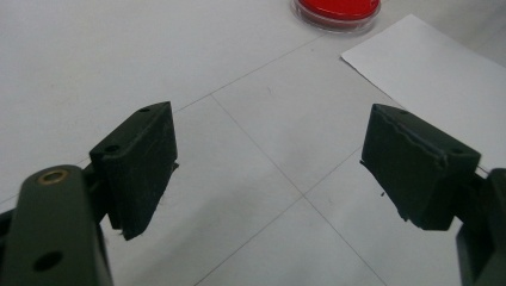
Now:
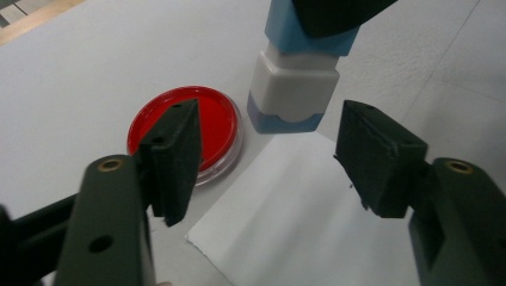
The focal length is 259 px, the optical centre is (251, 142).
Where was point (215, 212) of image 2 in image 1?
[359, 48]
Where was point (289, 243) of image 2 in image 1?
[412, 74]
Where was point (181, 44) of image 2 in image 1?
out of view
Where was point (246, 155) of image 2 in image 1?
[378, 25]
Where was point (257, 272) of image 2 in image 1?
[391, 82]
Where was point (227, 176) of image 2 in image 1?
[365, 33]
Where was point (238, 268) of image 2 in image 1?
[378, 78]
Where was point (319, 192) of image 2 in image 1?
[432, 56]
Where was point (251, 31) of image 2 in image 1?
out of view
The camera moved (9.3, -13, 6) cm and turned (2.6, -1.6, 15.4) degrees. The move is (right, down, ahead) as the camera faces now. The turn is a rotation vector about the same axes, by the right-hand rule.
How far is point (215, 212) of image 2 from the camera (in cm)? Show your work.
Same point in image 1: (359, 48)
Lens distortion: small
Without the rotation = (359, 48) rotated by (-2.6, 1.6, -15.4) degrees = (338, 34)
Parallax in y = 34 − 212 = -178 px
Pixels from centre = 34 − 142 = -108 px
Depth = (focal length × move down − pixels from centre × move ahead) ÷ parallax = (259 × (-13) − (-108) × 6) ÷ (-178) = (-3367 − (-648)) ÷ (-178) = -2719 ÷ (-178) = 15.3 cm
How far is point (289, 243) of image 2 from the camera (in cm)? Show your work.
Same point in image 1: (412, 74)
Lens distortion: small
Without the rotation = (412, 74) rotated by (-2.6, 1.6, -15.4) degrees = (397, 44)
Parallax in y = 44 − 243 = -199 px
Pixels from centre = 44 − 142 = -98 px
Depth = (focal length × move down − pixels from centre × move ahead) ÷ parallax = (259 × (-13) − (-98) × 6) ÷ (-199) = (-3367 − (-588)) ÷ (-199) = -2779 ÷ (-199) = 14.0 cm
